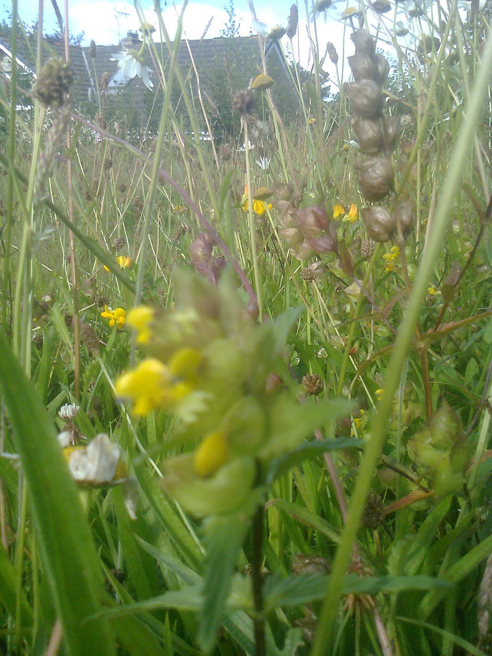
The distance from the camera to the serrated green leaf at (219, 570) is 11cm.
